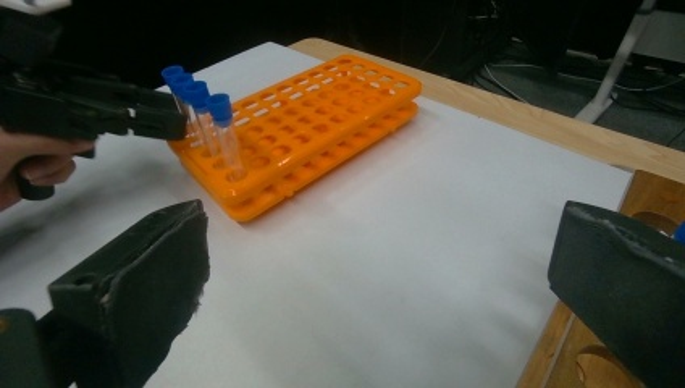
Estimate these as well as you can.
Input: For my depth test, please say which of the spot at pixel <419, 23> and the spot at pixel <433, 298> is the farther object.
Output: the spot at pixel <419, 23>
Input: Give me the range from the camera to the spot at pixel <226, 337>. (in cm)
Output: approx. 23.7 centimeters
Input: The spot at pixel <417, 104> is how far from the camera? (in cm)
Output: approx. 43.3 centimeters
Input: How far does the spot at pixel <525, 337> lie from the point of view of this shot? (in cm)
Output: approx. 22.4 centimeters
